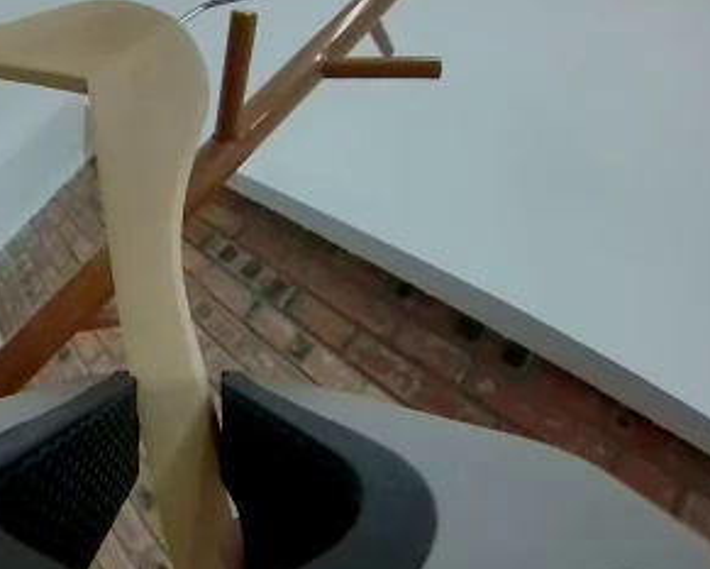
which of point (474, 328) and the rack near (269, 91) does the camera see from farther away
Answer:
point (474, 328)
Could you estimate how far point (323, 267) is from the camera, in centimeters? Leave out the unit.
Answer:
66.4
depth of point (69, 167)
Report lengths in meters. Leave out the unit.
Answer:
0.885
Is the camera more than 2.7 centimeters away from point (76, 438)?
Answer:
yes
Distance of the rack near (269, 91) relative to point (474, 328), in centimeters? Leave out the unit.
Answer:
46.7
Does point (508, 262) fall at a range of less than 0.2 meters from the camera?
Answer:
no
